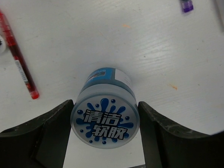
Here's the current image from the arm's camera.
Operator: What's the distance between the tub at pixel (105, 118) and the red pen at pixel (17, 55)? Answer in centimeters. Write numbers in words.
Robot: fourteen centimetres
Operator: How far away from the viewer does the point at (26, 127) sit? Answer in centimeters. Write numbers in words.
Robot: eight centimetres
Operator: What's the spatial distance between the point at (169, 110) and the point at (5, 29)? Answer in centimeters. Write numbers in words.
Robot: twenty-four centimetres
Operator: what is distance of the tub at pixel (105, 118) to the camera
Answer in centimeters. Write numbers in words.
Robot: thirteen centimetres
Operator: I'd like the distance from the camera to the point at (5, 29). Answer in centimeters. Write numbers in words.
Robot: seventeen centimetres
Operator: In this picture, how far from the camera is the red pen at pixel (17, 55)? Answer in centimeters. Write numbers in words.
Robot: nineteen centimetres
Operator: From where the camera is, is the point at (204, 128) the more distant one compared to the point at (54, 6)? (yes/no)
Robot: yes
